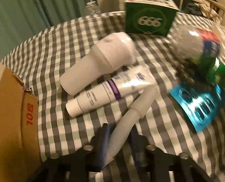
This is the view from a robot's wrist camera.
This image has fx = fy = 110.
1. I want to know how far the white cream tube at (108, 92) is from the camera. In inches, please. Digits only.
4.9
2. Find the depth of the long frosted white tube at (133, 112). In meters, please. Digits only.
0.112
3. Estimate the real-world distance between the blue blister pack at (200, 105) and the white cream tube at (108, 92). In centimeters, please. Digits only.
11.9
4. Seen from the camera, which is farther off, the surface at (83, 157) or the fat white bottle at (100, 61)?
fat white bottle at (100, 61)
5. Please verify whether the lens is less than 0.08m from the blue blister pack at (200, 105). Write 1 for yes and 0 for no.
0
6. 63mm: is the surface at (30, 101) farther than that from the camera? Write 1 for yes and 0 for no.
1
